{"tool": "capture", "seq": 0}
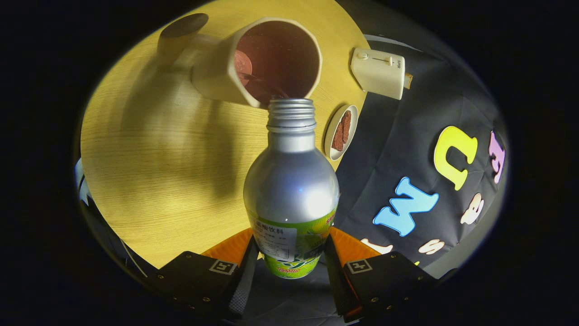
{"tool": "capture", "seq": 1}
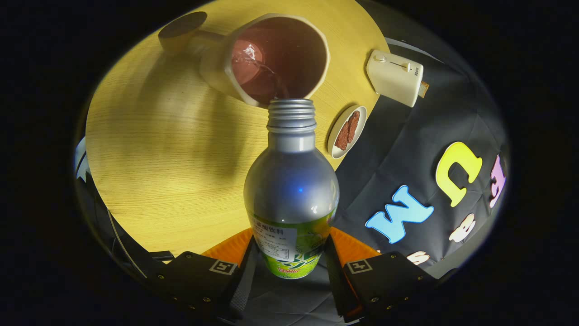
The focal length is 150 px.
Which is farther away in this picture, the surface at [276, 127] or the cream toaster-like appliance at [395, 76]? The cream toaster-like appliance at [395, 76]
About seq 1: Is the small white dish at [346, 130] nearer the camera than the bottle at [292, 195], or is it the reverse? The bottle
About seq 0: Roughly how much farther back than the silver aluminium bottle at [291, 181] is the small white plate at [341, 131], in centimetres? 37.3 cm
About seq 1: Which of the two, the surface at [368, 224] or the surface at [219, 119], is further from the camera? The surface at [368, 224]
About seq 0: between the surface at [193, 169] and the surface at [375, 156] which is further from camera The surface at [375, 156]
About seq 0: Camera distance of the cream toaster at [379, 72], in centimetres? 26.0 cm
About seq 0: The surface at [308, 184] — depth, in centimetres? 7.7 cm
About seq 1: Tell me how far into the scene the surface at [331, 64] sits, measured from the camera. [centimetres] 23.1 cm
